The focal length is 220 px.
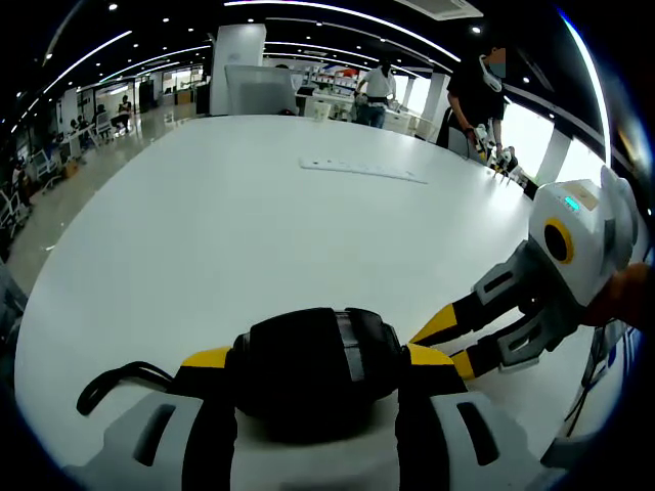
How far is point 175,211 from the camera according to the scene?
25.2 cm

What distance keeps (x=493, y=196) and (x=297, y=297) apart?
0.799 metres

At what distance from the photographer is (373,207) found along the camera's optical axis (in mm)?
330

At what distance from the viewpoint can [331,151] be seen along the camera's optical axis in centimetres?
50.2

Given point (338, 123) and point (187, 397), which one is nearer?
point (187, 397)

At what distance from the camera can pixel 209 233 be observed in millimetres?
231

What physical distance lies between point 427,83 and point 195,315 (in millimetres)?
6936

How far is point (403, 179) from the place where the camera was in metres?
0.456

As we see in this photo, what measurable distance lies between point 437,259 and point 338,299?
15.9cm

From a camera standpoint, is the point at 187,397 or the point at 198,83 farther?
the point at 198,83

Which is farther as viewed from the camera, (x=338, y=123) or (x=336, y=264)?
(x=338, y=123)

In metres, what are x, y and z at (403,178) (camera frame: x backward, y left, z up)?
(-0.459, -0.186, 0.163)

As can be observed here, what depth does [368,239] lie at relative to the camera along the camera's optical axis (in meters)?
0.267

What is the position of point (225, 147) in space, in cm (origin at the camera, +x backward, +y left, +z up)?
(-44.8, 23.8, 24.6)

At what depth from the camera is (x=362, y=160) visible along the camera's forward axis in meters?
0.495

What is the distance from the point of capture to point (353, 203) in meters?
0.328

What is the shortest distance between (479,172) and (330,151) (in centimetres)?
87.3
